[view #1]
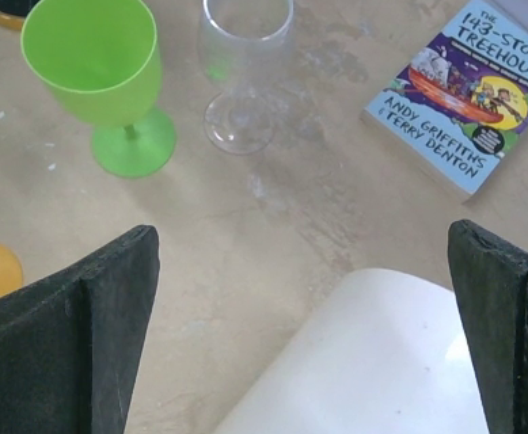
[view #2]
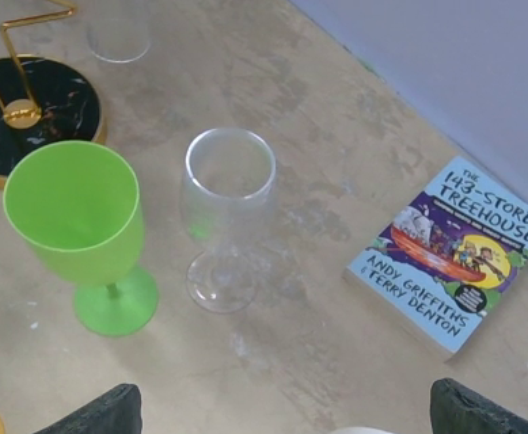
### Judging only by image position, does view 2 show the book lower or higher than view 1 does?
Lower.

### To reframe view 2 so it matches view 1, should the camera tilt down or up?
Down.

